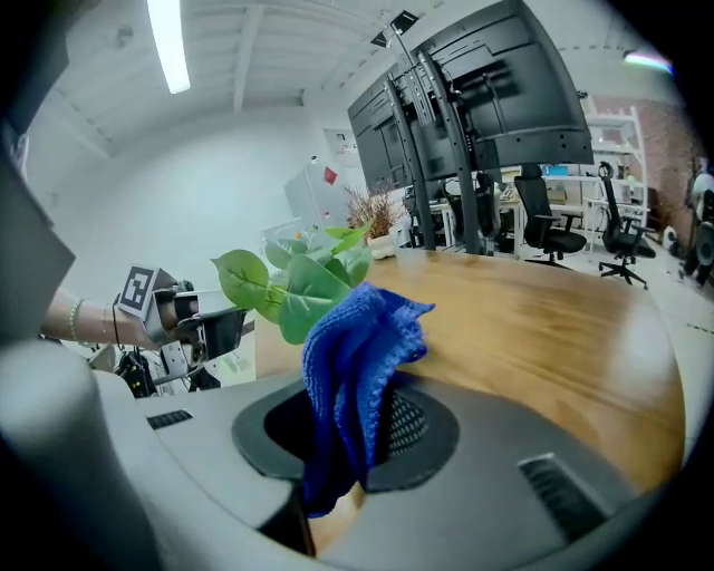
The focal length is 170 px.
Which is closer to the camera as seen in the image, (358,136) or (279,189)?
(358,136)

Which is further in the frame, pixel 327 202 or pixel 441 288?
pixel 327 202

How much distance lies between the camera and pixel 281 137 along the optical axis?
1.64m

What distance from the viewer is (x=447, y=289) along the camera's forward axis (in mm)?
328

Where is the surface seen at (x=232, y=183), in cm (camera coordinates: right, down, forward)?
(-139.5, -117.0, 152.5)

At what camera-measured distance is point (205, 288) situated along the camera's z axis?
160.0 centimetres

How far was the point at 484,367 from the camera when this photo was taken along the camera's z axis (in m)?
0.16

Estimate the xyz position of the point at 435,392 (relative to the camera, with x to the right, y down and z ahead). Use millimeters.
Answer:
(39, 51, 68)

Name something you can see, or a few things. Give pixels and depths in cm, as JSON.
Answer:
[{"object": "cloth", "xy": [354, 375], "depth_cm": 8.3}]

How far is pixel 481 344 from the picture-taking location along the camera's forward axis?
18.9 cm

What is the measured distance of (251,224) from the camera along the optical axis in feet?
5.72

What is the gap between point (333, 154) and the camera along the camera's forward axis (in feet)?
6.44

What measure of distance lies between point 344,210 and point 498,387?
190.0cm

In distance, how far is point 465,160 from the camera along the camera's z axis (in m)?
0.45

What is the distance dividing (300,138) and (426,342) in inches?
103.80

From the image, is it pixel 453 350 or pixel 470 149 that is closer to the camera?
pixel 453 350

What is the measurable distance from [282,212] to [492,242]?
6.822 ft

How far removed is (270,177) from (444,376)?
2.36 m
